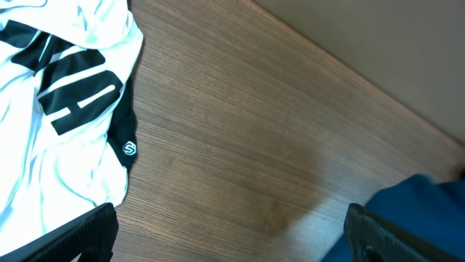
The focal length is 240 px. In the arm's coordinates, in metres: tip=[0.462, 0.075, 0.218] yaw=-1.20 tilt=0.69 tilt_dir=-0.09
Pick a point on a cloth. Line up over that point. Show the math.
Cloth: pixel (71, 39)
Going straight down, the gripper lands at: (171, 180)
Gap right in the image ≈ -0.118 m
Gap up in the image ≈ 0.154 m
Image right, in the arm's axes = (cos(yaw), sin(yaw)) = (cos(-1.20), sin(-1.20)) = (0.362, -0.932)
Image up, in the arm's axes = (-sin(yaw), cos(yaw)) = (0.932, 0.362)
Move = gap right · image right + gap up · image up = -0.118 · (0.362, -0.932) + 0.154 · (0.932, 0.362) = (0.101, 0.166) m
New position = tip + move = (0.462, 0.075) + (0.101, 0.166) = (0.563, 0.241) m
Length of the move = √(0.101² + 0.166²) = 0.194 m
Lined up before moving (within 0.02 m)? 0.194 ≥ 0.02, so no
